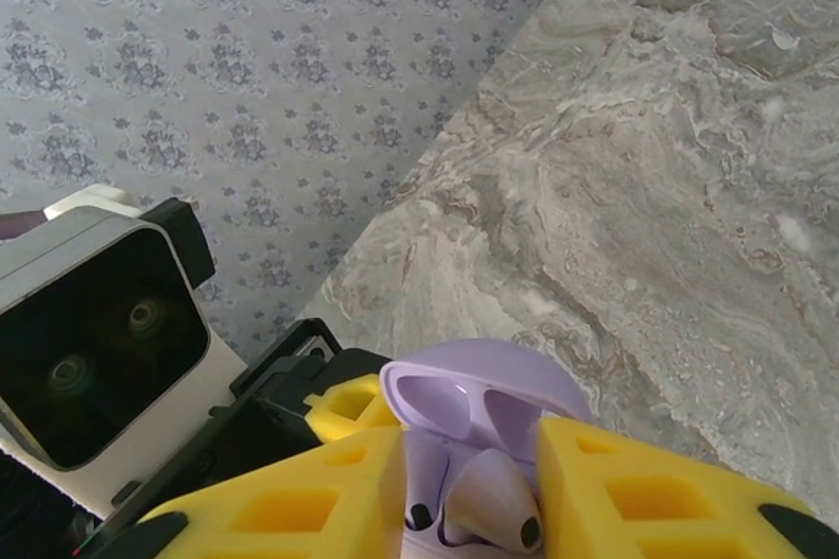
- Judging by the image, how wide do you think the held earbud is?
- about 0.014 metres
